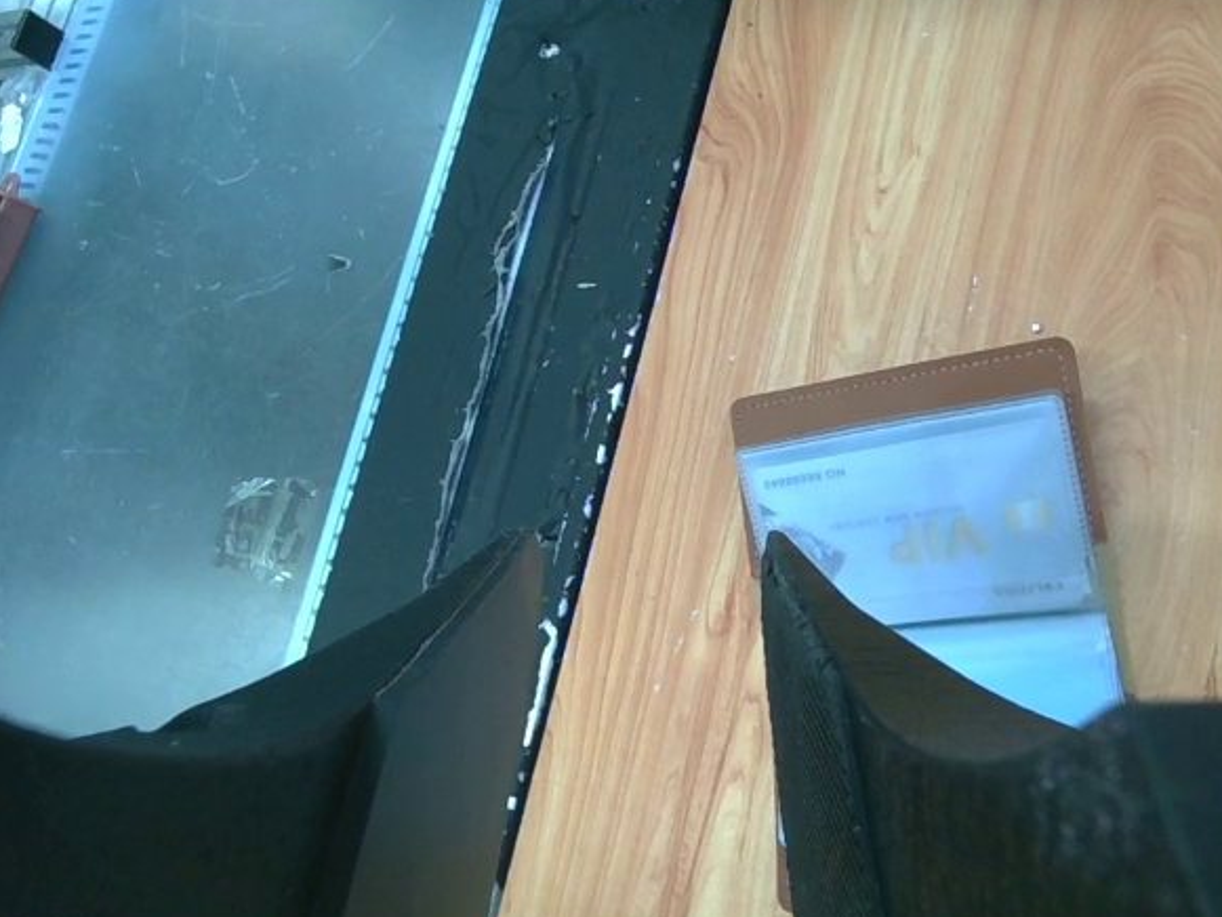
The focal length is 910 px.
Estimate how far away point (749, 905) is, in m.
0.277
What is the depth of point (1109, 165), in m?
0.288
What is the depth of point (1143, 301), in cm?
27.3
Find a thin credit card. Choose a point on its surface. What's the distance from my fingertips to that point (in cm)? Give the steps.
Where the fingertips would meet: at (641, 555), depth ≈ 14.9 cm
Thin credit card: at (930, 505), depth ≈ 25.7 cm
Forward = object depth − fingertip depth = 25.7 − 14.9 = 10.8 cm
Right of the fingertips ≈ 7.8 cm
Down from the fingertips ≈ 0.0 cm
Total distance = √(forward² + right² + down²) = √(10.8² + 7.8² + 0.0²) = 13.3 cm
